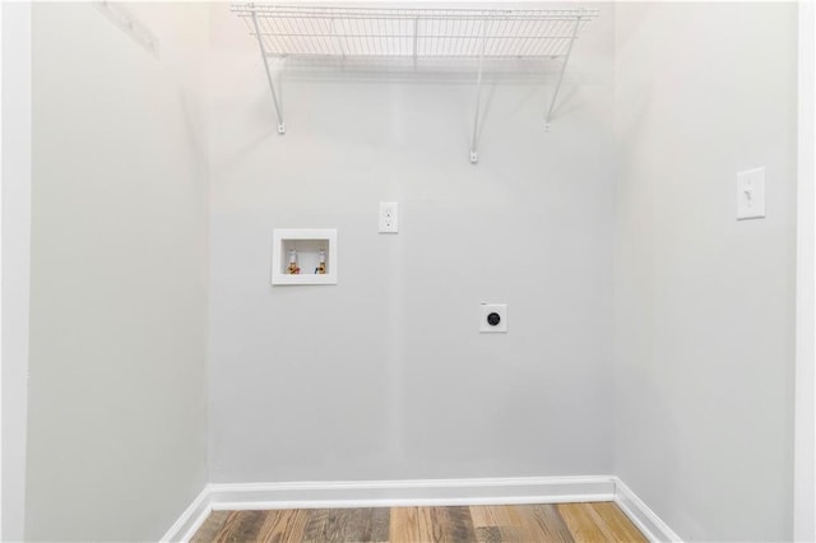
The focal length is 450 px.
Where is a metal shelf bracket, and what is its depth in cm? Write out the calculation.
Pixel: (478, 97)
Edges: (473, 163), (485, 19)
Size in pixels = sqrt((485 - 473)**2 + (163 - 19)**2) = 144 px
Real size ~ 49.7 cm
Depth = focal length * real size / size in pixels = 450 * 49.7 / 144 = 155.3 cm
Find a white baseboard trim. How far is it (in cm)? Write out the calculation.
Pixel: (409, 491)
Edges: (211, 499), (612, 487)
Size in pixels = sqrt((612 - 211)**2 + (499 - 487)**2) = 401 px
Real size ~ 136.9 cm
Depth = focal length * real size / size in pixels = 450 * 136.9 / 401 = 153.6 cm
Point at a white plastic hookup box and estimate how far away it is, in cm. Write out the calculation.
Pixel: (305, 255)
Edges: (272, 258), (335, 253)
Size in pixels = sqrt((335 - 272)**2 + (258 - 253)**2) = 63 px
Real size ~ 21.8 cm
Depth = focal length * real size / size in pixels = 450 * 21.8 / 63 = 155.7 cm
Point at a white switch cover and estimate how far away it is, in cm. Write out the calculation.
Pixel: (751, 194)
Edges: (749, 218), (752, 170)
Size in pixels = sqrt((752 - 749)**2 + (218 - 170)**2) = 48 px
Real size ~ 11.5 cm
Depth = focal length * real size / size in pixels = 450 * 11.5 / 48 = 107.8 cm
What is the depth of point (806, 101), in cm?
95.7
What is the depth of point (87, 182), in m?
1.03
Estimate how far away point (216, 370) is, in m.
1.54
